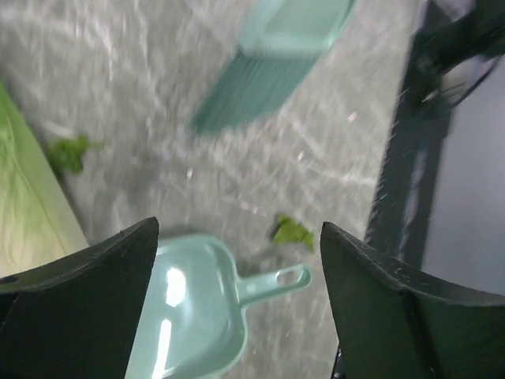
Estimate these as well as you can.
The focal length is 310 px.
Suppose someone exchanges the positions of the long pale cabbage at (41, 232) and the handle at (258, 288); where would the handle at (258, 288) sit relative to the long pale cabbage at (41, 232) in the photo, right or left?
left

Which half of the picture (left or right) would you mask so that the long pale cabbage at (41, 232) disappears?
left

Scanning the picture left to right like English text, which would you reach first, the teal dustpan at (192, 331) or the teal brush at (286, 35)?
the teal dustpan

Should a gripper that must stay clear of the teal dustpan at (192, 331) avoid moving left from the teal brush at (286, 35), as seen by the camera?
yes

